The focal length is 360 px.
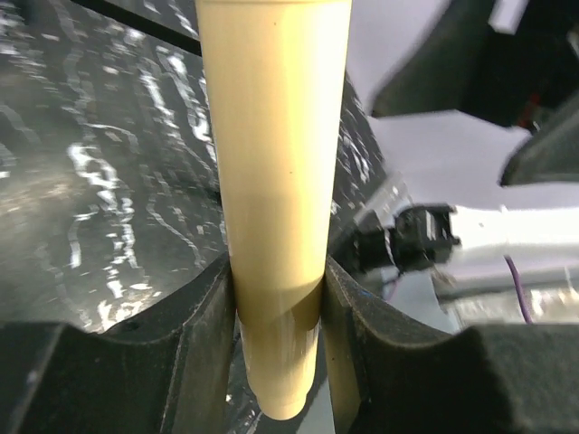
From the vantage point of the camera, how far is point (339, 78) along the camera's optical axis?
0.263ft

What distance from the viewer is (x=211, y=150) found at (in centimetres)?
38.7

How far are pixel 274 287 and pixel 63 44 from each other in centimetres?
30.4

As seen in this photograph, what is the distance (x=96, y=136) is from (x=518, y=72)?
0.997 ft

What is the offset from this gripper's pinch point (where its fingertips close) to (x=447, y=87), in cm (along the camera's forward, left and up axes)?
(6.1, -10.0, 9.8)

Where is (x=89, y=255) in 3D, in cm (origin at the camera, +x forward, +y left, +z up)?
(26.8, 14.8, -2.7)

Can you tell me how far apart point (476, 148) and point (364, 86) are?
25.1cm

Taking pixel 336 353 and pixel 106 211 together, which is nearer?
pixel 336 353

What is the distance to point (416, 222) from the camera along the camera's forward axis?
475mm

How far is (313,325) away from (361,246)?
0.436 meters

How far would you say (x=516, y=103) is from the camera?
0.200 m

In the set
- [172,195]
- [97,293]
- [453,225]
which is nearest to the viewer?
[97,293]

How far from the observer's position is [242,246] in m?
0.102

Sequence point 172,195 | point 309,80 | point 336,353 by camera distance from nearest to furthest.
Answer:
point 309,80 < point 336,353 < point 172,195

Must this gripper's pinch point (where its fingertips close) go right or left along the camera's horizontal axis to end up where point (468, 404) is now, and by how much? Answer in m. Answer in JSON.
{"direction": "right", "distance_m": 0.021}

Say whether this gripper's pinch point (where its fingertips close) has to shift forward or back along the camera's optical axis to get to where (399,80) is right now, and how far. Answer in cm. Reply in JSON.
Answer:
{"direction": "forward", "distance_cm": 4.0}

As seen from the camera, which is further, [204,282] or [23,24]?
[23,24]

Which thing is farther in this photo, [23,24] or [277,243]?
[23,24]

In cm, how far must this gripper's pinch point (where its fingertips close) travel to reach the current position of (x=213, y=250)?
22.0

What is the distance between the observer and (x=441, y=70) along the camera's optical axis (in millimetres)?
201

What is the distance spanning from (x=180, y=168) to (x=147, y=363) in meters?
0.321

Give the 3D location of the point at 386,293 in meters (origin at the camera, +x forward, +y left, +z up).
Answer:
(0.620, -0.182, -0.129)

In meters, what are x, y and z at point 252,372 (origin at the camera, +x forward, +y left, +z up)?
(0.144, 0.012, -0.062)

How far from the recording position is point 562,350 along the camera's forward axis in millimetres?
32

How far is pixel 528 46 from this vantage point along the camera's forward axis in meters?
0.191

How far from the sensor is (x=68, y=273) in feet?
0.834

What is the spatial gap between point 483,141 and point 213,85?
2.359 ft
